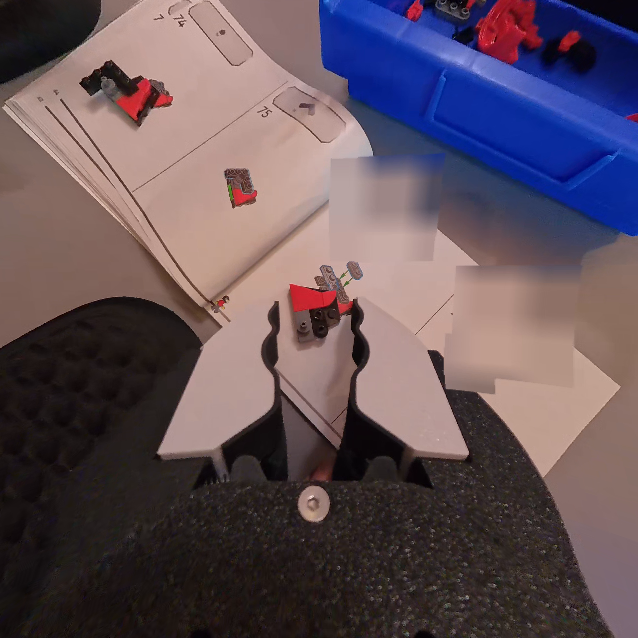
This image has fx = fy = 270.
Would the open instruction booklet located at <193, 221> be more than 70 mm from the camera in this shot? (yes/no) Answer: yes
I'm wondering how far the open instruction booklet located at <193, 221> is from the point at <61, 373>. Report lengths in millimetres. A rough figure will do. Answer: 98 mm
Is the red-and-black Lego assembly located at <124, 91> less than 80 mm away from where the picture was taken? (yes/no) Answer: no
